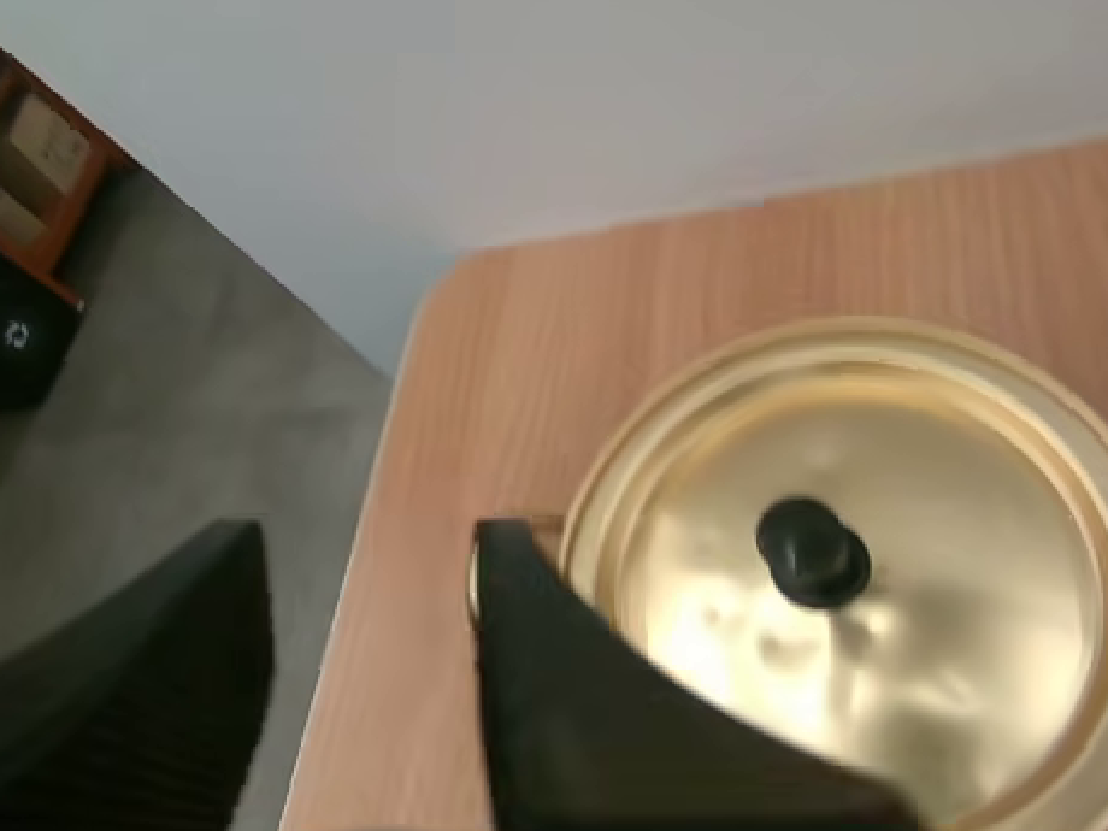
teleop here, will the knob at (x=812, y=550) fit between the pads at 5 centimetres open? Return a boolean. true
